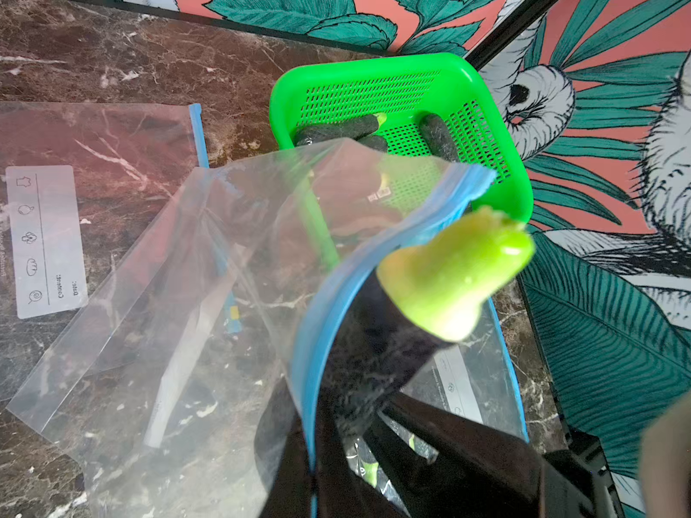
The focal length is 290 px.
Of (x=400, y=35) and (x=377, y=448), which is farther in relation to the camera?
(x=400, y=35)

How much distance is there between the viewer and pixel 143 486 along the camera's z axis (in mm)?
253

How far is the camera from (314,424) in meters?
0.08

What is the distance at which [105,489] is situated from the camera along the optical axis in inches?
9.46

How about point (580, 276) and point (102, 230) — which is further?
point (580, 276)

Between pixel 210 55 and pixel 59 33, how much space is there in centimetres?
16.2

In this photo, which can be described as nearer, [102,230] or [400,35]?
[102,230]

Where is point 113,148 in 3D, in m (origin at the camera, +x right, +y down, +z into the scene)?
(-0.256, -0.114, 0.290)

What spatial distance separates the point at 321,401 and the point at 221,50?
1.486 ft

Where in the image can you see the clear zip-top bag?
(183,314)

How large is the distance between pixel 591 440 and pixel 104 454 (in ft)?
2.44

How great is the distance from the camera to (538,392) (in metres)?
0.54

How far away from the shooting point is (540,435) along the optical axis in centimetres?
51.7

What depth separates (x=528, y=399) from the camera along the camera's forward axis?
52.3cm

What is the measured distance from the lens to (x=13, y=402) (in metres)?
0.22

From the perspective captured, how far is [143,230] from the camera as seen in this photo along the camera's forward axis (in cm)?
29.0

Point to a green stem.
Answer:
(458, 277)

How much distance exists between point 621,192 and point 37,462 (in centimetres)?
79.8

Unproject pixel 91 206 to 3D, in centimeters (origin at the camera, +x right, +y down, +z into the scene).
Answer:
(-26.3, -5.1, 27.1)
